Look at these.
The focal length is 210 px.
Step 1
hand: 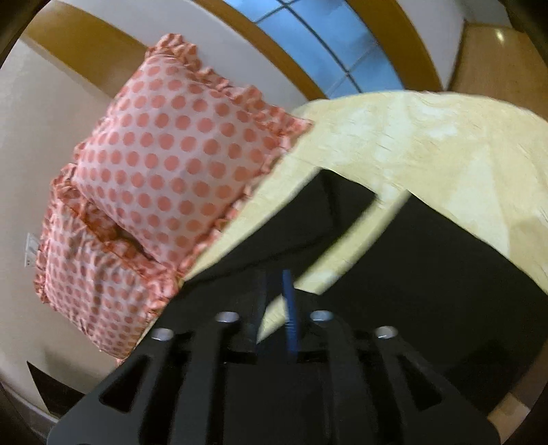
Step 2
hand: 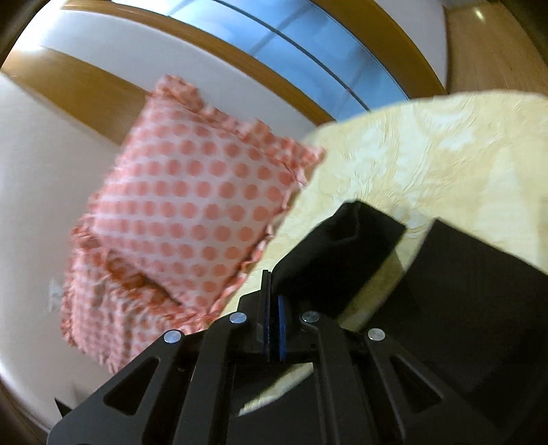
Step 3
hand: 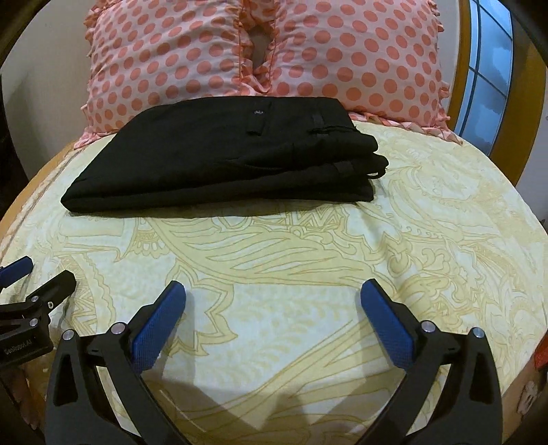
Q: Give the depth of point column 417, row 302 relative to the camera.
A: about 9.4 cm
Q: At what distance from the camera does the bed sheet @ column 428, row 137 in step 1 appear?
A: about 16.6 cm
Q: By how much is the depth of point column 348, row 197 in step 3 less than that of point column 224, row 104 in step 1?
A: 18.3 cm
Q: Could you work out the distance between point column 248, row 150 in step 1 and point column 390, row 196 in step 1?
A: about 27.3 cm
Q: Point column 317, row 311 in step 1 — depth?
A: about 8.4 cm
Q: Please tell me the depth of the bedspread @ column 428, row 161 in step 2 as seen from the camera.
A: about 16.8 cm
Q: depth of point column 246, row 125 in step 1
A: about 36.9 cm
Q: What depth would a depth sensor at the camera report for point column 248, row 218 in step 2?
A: about 37.5 cm
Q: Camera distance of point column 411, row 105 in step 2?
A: about 21.5 cm
